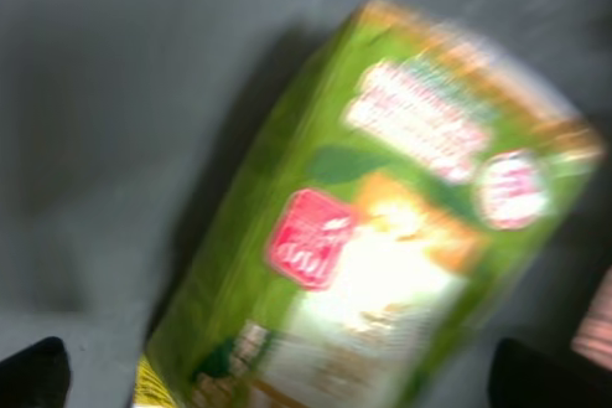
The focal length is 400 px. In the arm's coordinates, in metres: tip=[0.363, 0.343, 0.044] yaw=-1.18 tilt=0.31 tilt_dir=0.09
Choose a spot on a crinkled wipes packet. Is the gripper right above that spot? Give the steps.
Crinkled wipes packet: pixel (421, 161)
Going straight down, the gripper lands at: (268, 360)
Gap right in the image ≈ 0.025 m
Gap up in the image ≈ 0.047 m
Image right, in the arm's axes = (cos(yaw), sin(yaw)) = (cos(-1.18), sin(-1.18)) = (0.381, -0.925)
Image up, in the arm's axes = (-sin(yaw), cos(yaw)) = (0.925, 0.381)
Move = gap right × image right + gap up × image up = 0.025 × (0.381, -0.925) + 0.047 × (0.925, 0.381) = (0.053, -0.005) m
Goal = tip + move = (0.363, 0.343) + (0.053, -0.005) = (0.416, 0.338) m
Length of the move = √(0.053² + (-0.005)²) = 0.053 m
Lined up (within 0.02 m)? 0.053 ≥ 0.02, so no
